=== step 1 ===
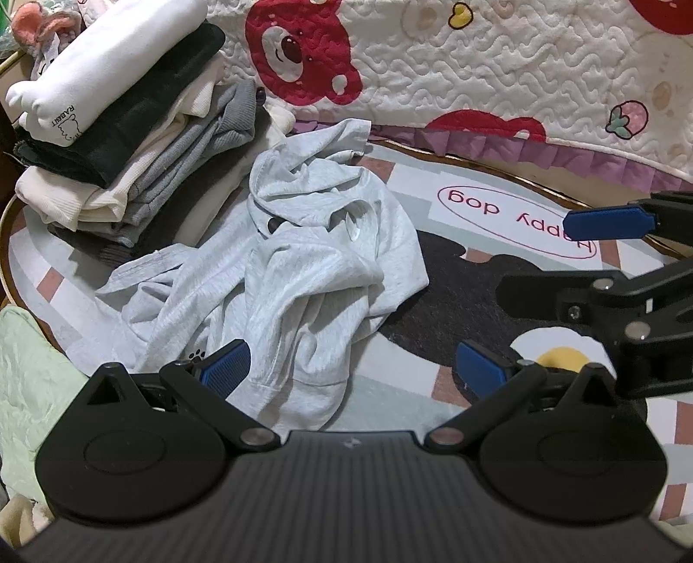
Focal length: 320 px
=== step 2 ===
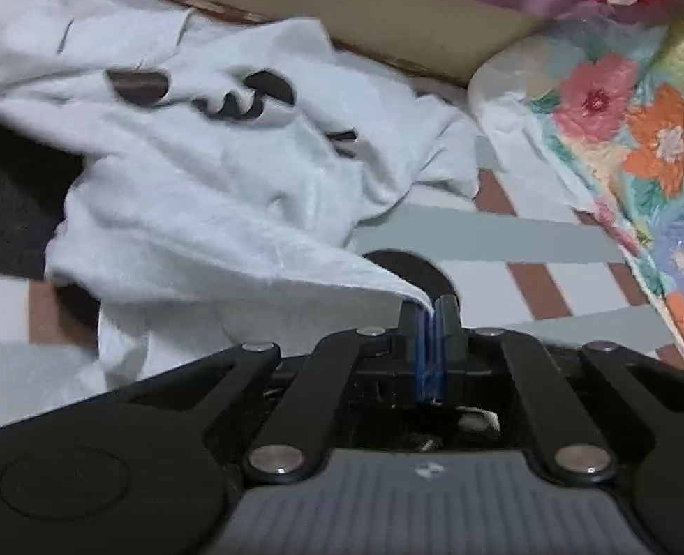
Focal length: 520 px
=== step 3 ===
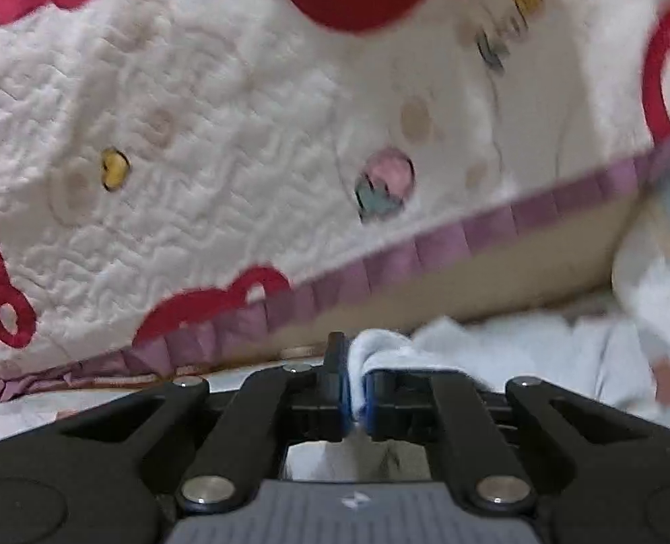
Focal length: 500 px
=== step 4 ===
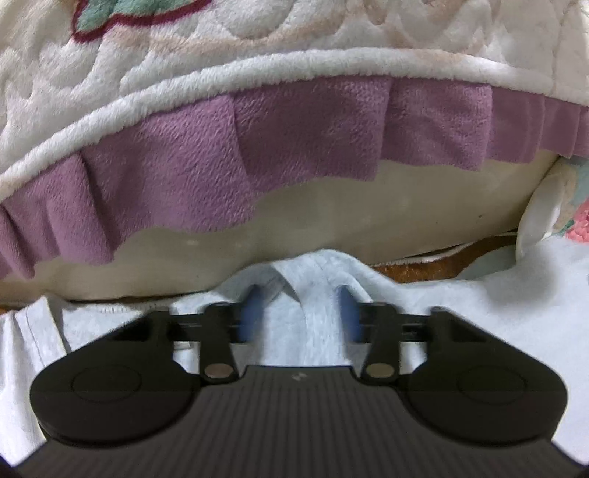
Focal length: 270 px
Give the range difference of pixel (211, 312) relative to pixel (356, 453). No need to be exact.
It's 6 centimeters deeper.
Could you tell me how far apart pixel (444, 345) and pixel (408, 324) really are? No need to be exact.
Around 2 centimeters.
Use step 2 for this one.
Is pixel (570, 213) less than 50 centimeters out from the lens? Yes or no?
no
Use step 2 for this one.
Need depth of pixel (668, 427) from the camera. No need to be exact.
Around 6 centimeters.
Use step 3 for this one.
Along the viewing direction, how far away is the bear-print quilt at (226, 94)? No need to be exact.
About 47 centimeters from the camera.
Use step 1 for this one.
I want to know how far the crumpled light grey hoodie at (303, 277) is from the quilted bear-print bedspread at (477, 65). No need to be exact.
roughly 37 centimeters
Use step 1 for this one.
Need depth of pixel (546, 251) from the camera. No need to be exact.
It's 40 centimeters away.
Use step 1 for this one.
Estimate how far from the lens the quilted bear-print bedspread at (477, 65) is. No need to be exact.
It's roughly 36 centimeters from the lens.
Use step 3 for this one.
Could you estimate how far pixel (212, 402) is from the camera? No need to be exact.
Maybe 10 centimeters.
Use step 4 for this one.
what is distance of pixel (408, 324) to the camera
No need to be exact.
Its depth is about 9 centimeters.
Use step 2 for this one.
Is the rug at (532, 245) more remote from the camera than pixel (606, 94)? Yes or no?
no
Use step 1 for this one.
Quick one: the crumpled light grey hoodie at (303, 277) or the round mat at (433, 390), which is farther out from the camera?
The round mat is the more distant one.
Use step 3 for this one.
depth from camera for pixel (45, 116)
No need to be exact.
I'd say 44 centimeters.
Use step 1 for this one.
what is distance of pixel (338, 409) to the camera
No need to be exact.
Depth: 31 centimeters.
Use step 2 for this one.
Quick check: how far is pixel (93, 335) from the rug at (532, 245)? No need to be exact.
47 centimeters
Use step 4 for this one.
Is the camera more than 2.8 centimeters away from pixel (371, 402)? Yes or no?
yes
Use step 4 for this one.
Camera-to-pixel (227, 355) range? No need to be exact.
Maybe 7 centimeters.
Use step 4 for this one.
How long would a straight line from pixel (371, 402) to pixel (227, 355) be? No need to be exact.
My estimate is 4 centimeters.
